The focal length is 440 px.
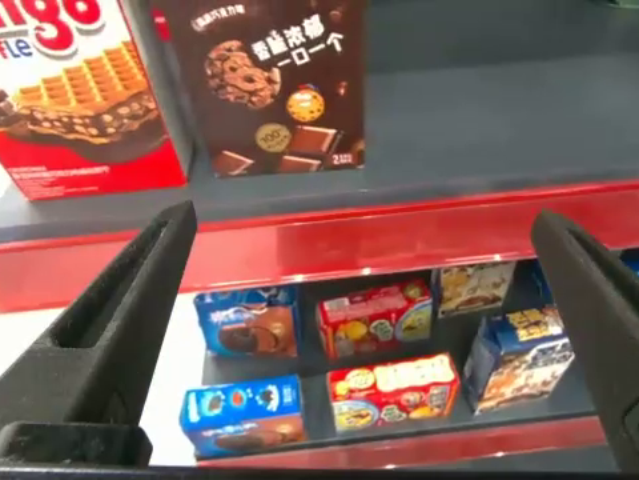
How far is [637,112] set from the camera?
286 millimetres

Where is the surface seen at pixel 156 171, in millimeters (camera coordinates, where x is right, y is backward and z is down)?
(-92, -246, -38)

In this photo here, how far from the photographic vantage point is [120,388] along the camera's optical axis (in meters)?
0.083

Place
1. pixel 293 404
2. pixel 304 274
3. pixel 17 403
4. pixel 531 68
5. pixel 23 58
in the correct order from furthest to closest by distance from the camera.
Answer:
pixel 293 404 > pixel 531 68 > pixel 304 274 > pixel 23 58 > pixel 17 403

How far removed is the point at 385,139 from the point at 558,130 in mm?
111

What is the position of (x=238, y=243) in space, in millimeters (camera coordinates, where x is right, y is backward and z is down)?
(-44, -242, 2)

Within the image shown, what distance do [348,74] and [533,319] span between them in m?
0.385

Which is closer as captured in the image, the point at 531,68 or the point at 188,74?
the point at 188,74

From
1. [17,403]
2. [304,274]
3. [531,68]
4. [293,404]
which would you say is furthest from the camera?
[293,404]

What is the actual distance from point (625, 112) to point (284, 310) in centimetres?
43.9

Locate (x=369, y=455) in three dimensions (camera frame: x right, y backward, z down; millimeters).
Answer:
(63, -539, 271)

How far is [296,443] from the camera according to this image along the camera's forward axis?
534 millimetres

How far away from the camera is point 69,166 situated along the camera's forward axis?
0.780 ft

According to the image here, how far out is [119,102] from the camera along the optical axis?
215 millimetres

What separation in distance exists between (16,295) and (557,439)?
0.624 m

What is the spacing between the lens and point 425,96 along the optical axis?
0.308 m

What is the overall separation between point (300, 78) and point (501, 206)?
0.422 feet

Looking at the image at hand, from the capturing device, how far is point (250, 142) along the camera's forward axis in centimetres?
23.9

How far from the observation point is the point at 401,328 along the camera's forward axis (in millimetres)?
606

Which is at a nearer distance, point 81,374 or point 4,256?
point 81,374

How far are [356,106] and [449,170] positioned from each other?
6.8 cm

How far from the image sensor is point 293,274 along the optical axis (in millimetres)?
252

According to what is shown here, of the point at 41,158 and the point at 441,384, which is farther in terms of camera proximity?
the point at 441,384
